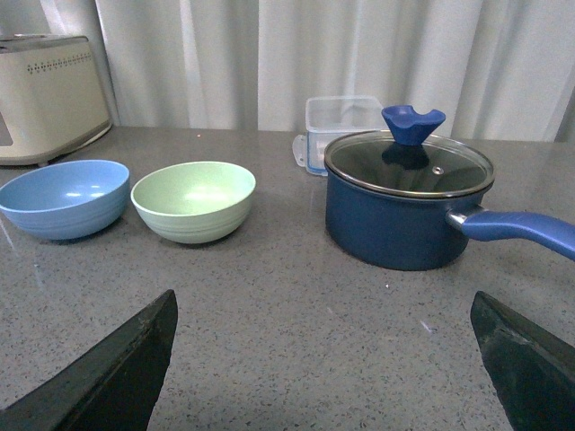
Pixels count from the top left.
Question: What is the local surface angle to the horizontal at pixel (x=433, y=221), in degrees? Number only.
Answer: 87

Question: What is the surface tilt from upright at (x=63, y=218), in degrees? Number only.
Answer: 14

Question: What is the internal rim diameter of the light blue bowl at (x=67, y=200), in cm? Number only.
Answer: 13

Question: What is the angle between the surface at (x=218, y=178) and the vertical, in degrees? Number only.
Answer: 19

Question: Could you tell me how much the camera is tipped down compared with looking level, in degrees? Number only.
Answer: 30

